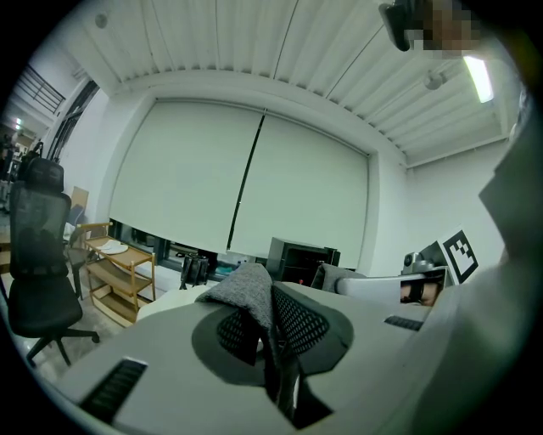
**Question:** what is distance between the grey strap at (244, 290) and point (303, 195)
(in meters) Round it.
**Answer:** 1.4 meters

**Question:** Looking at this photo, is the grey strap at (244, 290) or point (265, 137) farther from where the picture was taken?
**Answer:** point (265, 137)

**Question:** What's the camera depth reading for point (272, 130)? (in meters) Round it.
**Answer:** 1.4 meters

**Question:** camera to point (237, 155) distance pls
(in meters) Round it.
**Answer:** 1.3 meters

